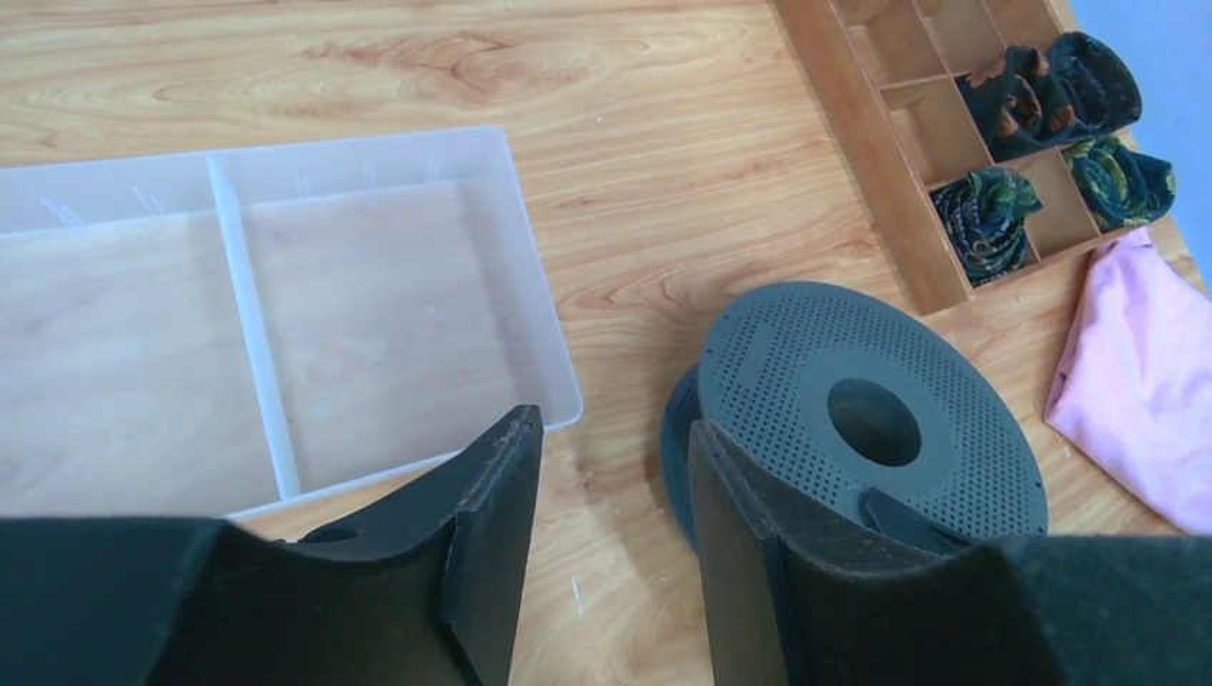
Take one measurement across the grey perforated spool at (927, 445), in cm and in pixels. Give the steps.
True size ≈ 19.4 cm
Edges: (715, 323), (1045, 513)
Size in the image = √((1045 − 715)² + (513 − 323)²) = 381 px
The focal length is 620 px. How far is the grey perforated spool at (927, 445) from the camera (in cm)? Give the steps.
Depth = focal length × true size / size in the image = 620 × 19.4 / 381 = 31.6 cm
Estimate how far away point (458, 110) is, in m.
0.400
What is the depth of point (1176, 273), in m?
0.557
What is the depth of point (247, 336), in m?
0.293
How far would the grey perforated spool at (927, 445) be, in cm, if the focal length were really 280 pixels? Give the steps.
Depth = focal length × true size / size in the image = 280 × 19.4 / 381 = 14.3 cm
